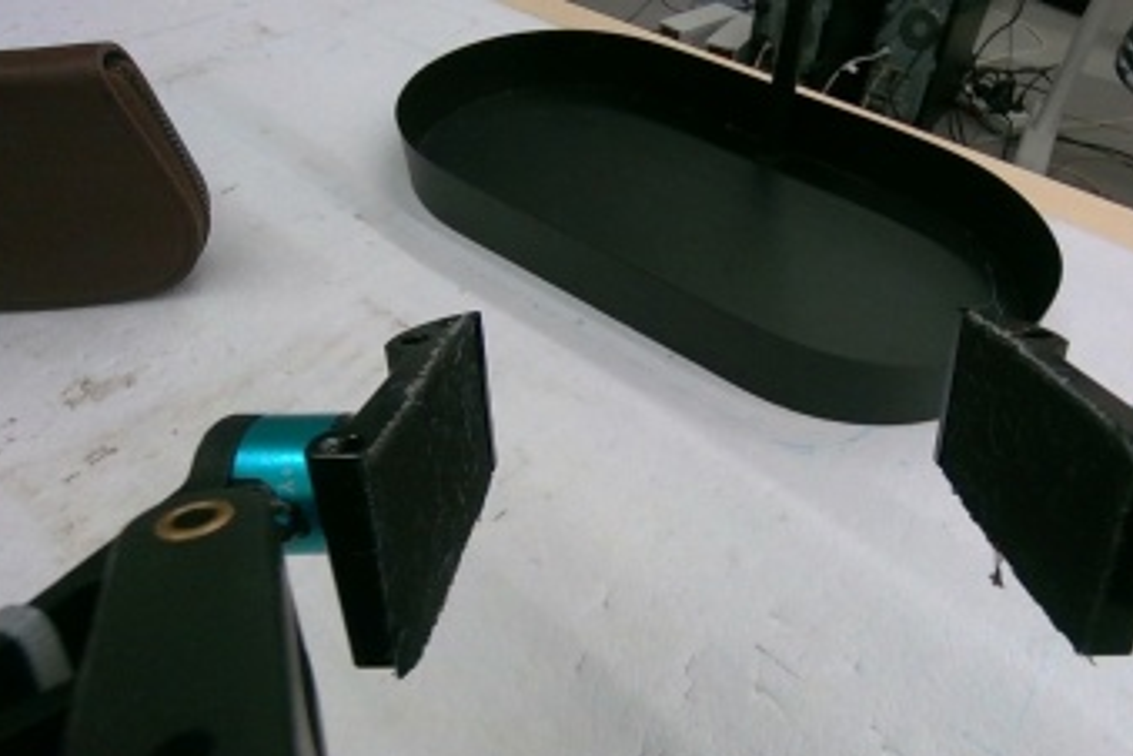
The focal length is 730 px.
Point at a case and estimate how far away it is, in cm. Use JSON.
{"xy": [68, 175], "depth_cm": 23.8}
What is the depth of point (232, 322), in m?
0.266
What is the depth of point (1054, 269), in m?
0.270
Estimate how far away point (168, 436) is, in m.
0.230
